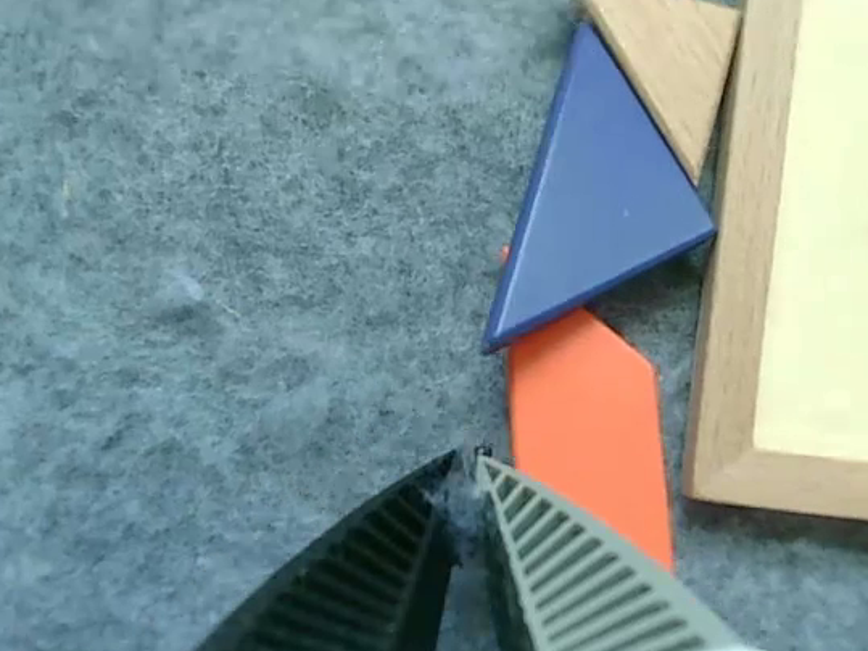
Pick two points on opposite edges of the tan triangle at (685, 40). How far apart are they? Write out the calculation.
Physical span ≈ 2.3 cm
Edges: (628, 76), (733, 10)
Span in pixels = sqrt((733 - 628)^2 + (76 - 10)^2) = 124 px
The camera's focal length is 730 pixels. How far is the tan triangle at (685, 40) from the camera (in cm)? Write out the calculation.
Distance from the camera = focal length * physical span / span in pixels = 730 * 2.3 / 124 = 13.5 cm
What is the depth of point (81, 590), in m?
0.130
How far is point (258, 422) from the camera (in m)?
0.133
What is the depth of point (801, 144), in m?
0.134
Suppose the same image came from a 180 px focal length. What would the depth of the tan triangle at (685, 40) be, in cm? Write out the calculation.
Distance from the camera = focal length * physical span / span in pixels = 180 * 2.3 / 124 = 3.3 cm
